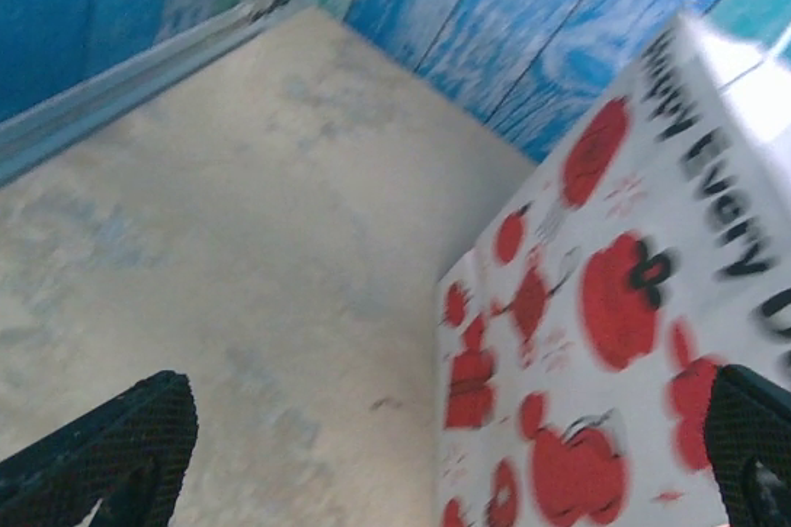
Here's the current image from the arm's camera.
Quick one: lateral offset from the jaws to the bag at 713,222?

Right by 9.5cm.

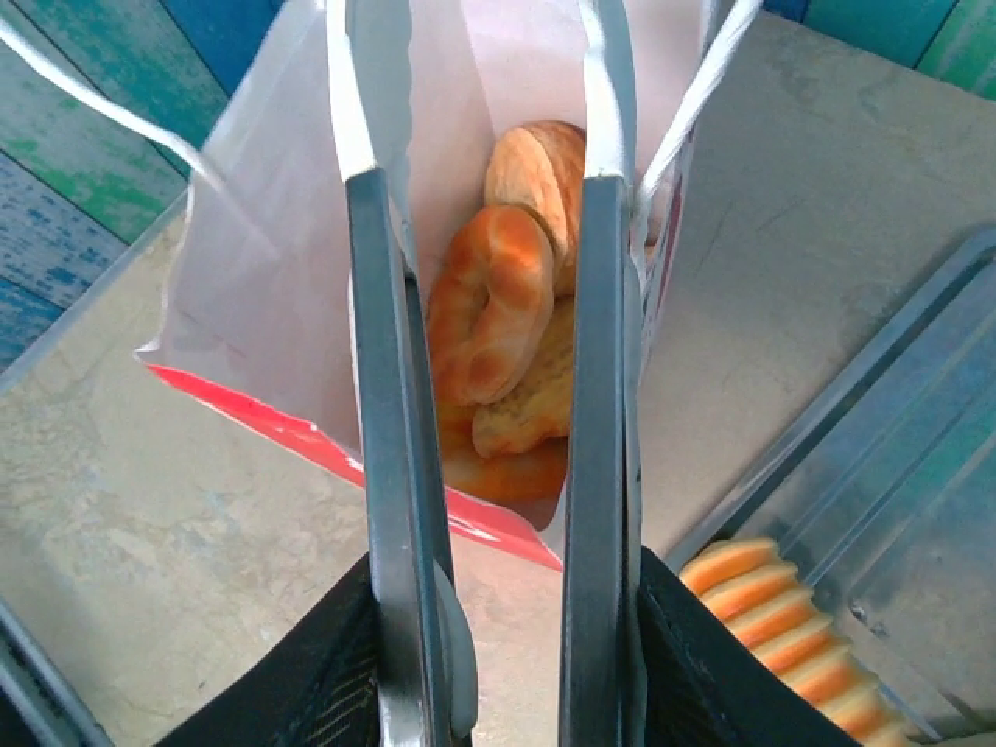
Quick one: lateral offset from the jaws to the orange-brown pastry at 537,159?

Right by 1.4cm.

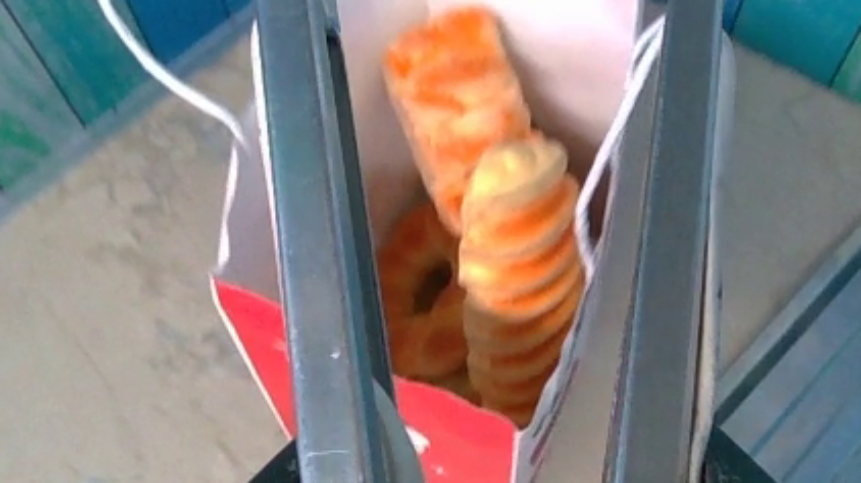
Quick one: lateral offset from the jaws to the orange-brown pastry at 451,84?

Left by 2.6cm.

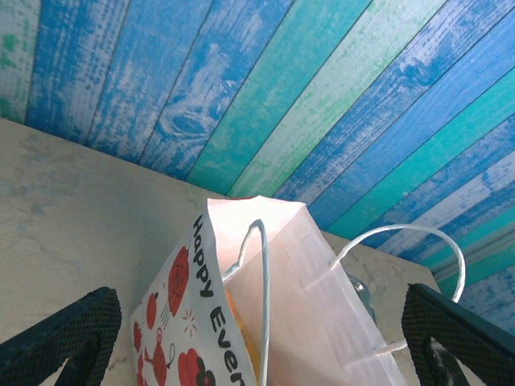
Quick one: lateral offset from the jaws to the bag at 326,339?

Right by 6.2cm.

